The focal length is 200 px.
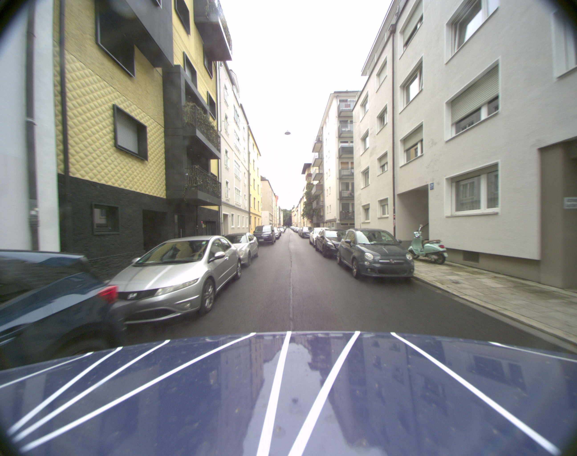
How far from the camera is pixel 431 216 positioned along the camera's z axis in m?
8.38

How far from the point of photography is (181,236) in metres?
10.8

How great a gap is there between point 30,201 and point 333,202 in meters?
27.5

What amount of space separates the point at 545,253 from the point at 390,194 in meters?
7.78

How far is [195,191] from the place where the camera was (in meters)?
9.37

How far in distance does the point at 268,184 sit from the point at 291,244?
135 ft

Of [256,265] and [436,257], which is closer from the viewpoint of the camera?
[436,257]

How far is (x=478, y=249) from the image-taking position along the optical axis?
626cm

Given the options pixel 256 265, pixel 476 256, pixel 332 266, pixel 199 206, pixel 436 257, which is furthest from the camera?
pixel 199 206

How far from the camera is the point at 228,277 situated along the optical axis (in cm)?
532

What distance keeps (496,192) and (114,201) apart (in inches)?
476

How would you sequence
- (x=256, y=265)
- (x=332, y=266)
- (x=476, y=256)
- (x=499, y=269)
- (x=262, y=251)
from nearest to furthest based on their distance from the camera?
(x=499, y=269) → (x=476, y=256) → (x=332, y=266) → (x=256, y=265) → (x=262, y=251)

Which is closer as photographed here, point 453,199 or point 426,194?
point 453,199

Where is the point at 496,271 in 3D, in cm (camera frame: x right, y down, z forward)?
(592, 117, 579)

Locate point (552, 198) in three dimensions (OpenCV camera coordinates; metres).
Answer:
(5.84, -0.71, 4.50)

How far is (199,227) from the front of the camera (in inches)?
502

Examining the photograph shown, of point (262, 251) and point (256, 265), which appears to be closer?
point (256, 265)

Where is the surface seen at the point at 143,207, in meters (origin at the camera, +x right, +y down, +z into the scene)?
(-5.68, -0.90, 7.85)

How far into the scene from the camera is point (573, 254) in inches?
169

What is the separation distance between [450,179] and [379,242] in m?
3.38

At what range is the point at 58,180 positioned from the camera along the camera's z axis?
16.4 feet

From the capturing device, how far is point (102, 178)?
6.20m

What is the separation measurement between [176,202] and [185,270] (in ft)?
21.8
